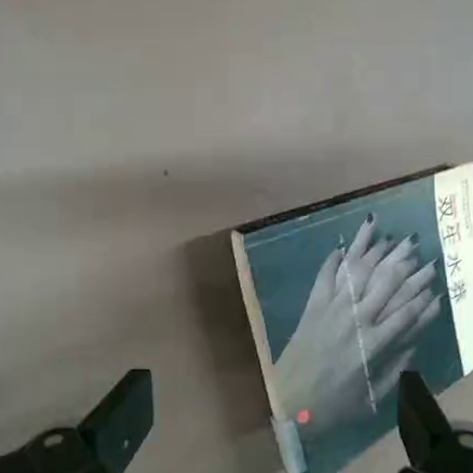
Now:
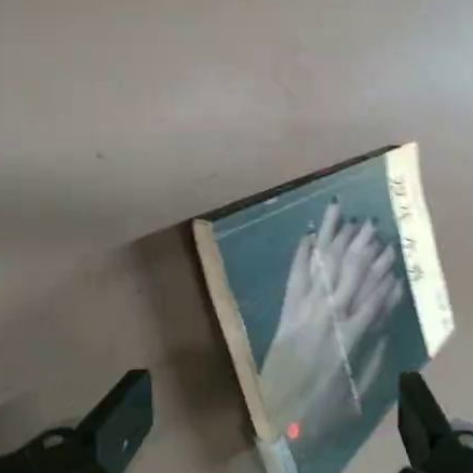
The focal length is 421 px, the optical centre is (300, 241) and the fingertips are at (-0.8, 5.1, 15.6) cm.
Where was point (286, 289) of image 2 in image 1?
[310, 295]
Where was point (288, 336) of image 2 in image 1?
[307, 335]
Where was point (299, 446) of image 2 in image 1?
[308, 431]
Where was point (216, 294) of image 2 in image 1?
[245, 293]
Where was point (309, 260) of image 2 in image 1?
[336, 271]
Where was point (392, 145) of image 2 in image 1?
[442, 166]
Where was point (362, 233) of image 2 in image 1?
[397, 250]
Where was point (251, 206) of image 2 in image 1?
[282, 222]
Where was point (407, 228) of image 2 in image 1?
[452, 247]
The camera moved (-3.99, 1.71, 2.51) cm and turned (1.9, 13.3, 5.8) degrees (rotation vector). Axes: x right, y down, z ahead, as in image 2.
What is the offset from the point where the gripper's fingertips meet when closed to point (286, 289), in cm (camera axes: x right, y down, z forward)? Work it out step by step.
Match in image 1: (310, 295)
Lens distortion: small
Without the rotation = (310, 295) rotated by (-1.9, -13.3, -5.8) degrees = (217, 314)
Disparity in x = 217 - 286 = -69 px
Pixels from centre = 217 - 300 = -83 px
Depth = (focal length * move right - pixels from centre * move ahead) / disparity = (421 * (-3.99) - (-83) * 2.51) / (-69) = (-1679.79 - (-208.33)) / (-69) = -1471.46 / (-69) = 21.3 cm
Right of the camera = (x - centre x) * depth / focal length = (286 - 300) * 21.3 / 421 = -0.7 cm
Down from the camera = (y - centre y) * depth / focal length = (289 - 241) * 21.3 / 421 = 2.4 cm
Offset = (right, down, depth) - fingertips = (-0.7, 2.4, 21.3) - (-0.8, 5.1, 15.6) = (0.1, -2.7, 5.7) cm
Between the fingers? no
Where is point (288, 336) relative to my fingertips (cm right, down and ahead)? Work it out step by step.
Match in image 1: (307, 335)
Lens distortion: small
Without the rotation = (307, 335) rotated by (-1.9, -13.3, -5.8) degrees = (218, 356)
Disparity in x = 218 - 288 = -70 px
Pixels from centre = 218 - 300 = -82 px
Depth = (focal length * move right - pixels from centre * move ahead) / disparity = (421 * (-3.99) - (-82) * 2.51) / (-70) = (-1679.79 - (-205.82)) / (-70) = -1473.97 / (-70) = 21.1 cm
Right of the camera = (x - centre x) * depth / focal length = (288 - 300) * 21.1 / 421 = -0.6 cm
Down from the camera = (y - centre y) * depth / focal length = (336 - 241) * 21.1 / 421 = 4.8 cm
Offset = (right, down, depth) - fingertips = (-0.6, 4.8, 21.1) - (-0.8, 5.1, 15.6) = (0.2, -0.3, 5.5) cm
Between the fingers? no
